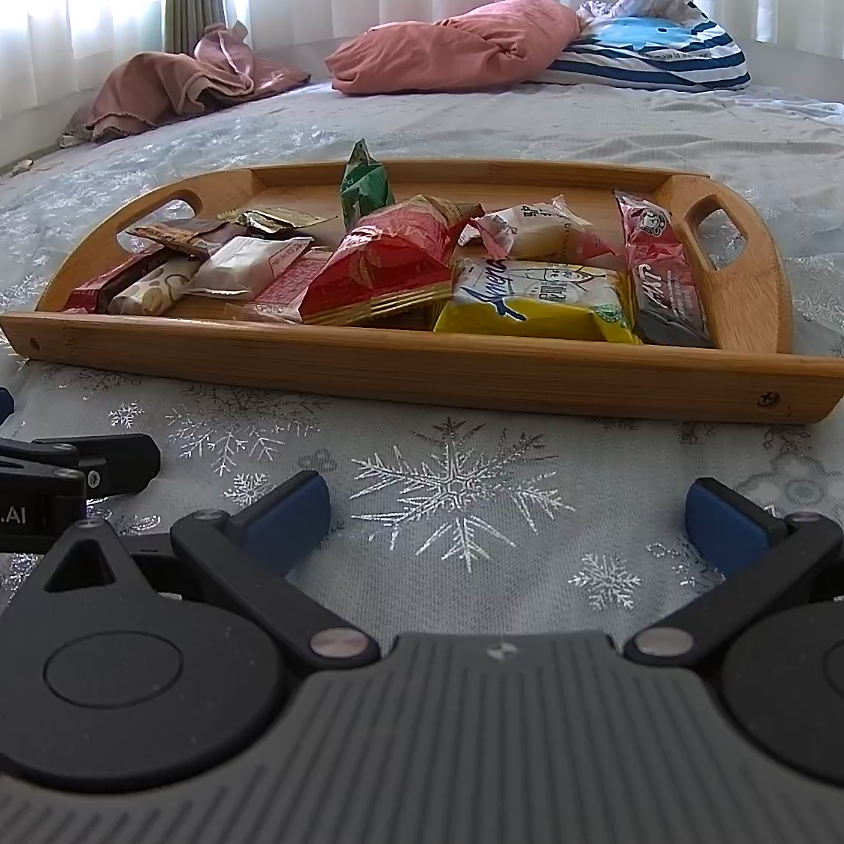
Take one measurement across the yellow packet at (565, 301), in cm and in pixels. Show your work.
Physical size ≈ 6.2 cm
Edge pixels: (452, 295), (628, 305)
Size in the image = √((628 − 452)² + (305 − 295)²) = 176 px
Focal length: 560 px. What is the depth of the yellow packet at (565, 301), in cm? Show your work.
Depth = focal length × physical size ÷ size in the image = 560 × 6.2 ÷ 176 = 19.7 cm
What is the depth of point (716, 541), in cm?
11.2
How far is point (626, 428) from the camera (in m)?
0.172
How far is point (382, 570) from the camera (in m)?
0.125
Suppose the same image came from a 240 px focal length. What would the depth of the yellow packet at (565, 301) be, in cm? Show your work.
Depth = focal length × physical size ÷ size in the image = 240 × 6.2 ÷ 176 = 8.5 cm
